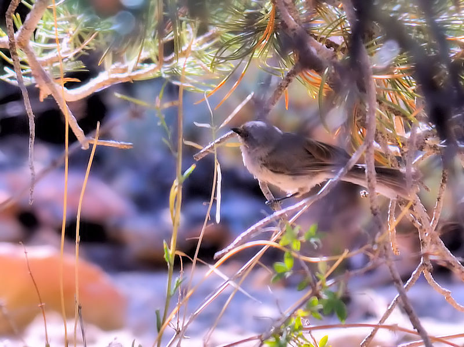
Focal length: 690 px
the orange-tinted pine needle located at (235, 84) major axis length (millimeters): 43
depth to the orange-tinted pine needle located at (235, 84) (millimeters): 465
